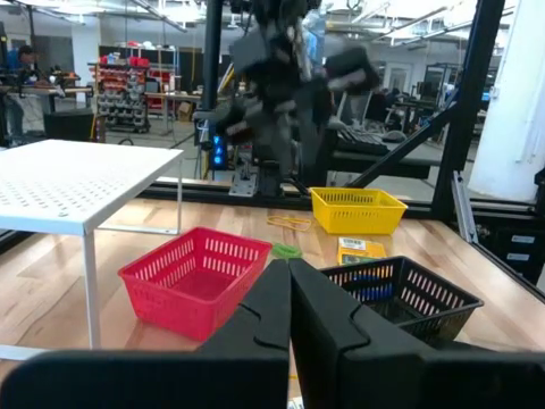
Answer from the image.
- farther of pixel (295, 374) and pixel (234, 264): Pixel (234, 264).
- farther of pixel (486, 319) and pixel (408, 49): Pixel (408, 49).
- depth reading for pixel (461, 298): 38.5 cm.
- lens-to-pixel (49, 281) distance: 42.9 cm.
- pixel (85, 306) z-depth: 39.0 cm.
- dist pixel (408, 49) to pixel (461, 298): 332.7 cm.
